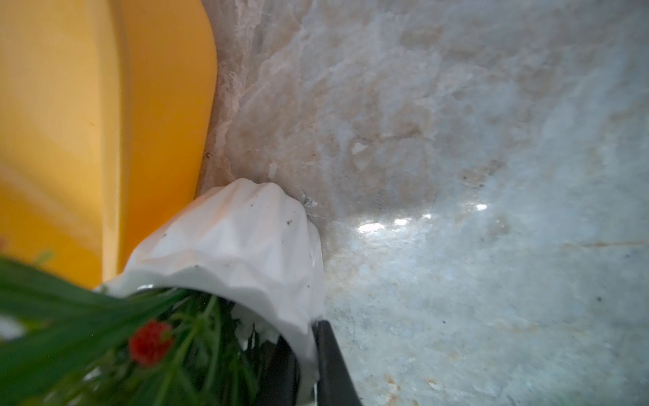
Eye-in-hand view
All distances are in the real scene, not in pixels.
[INFO] measured distance the point at x=435, y=31 to the point at x=450, y=117: 3.8 cm
[INFO] measured distance the point at x=577, y=271 to the point at x=324, y=146: 15.4 cm
[INFO] measured distance the point at x=486, y=232 to the point at x=224, y=174: 17.2 cm
[INFO] further back: the point at x=486, y=232 or the point at x=435, y=31: the point at x=486, y=232
[INFO] distance camera to the point at x=224, y=174: 16.6 cm
[INFO] the point at x=324, y=146 depth (from camera): 14.0 cm
[INFO] estimated depth of the point at x=514, y=60: 10.4 cm
[INFO] the point at x=577, y=271 depth from viewpoint: 12.5 cm
